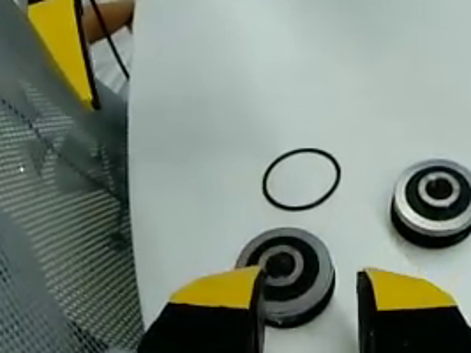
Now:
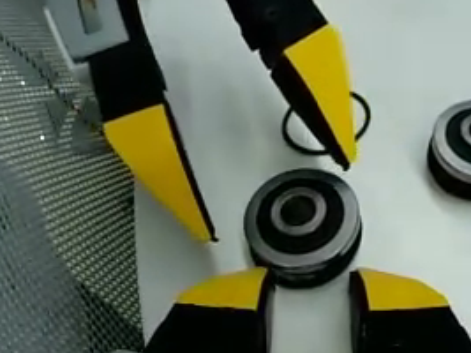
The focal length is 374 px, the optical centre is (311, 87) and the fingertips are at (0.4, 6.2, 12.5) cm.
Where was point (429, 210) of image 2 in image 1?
[393, 257]
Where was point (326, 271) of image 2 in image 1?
[308, 313]
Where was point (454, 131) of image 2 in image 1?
[412, 190]
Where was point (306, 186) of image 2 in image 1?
[286, 244]
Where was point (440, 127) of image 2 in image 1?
[400, 188]
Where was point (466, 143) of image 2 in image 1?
[423, 201]
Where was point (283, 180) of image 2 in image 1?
[266, 238]
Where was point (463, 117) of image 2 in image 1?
[420, 177]
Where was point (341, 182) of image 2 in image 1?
[315, 239]
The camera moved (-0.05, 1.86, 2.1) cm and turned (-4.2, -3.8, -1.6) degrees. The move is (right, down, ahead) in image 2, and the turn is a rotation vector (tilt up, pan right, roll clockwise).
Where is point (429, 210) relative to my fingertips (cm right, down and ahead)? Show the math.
In image 1: (393, 257)
Lens distortion: too large to triangulate
Depth by eye ~ 13.5 cm
Right of the camera ~ 4.6 cm
Down from the camera ~ 4.8 cm
Offset = (right, down, depth) - fingertips = (4.6, 4.8, 13.5) - (0.4, 6.2, 12.5) = (4.2, -1.4, 1.0) cm
If I closed now, would that point be between the fingertips? maybe
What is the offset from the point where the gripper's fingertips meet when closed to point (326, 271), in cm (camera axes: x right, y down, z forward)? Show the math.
In image 1: (308, 313)
Lens distortion: too large to triangulate
Depth by eye ~ 11.3 cm
Right of the camera ~ 0.5 cm
Down from the camera ~ 6.1 cm
Offset = (right, down, depth) - fingertips = (0.5, 6.1, 11.3) - (0.4, 6.2, 12.5) = (0.1, -0.1, -1.2) cm
If I closed now, would that point be between the fingertips? yes
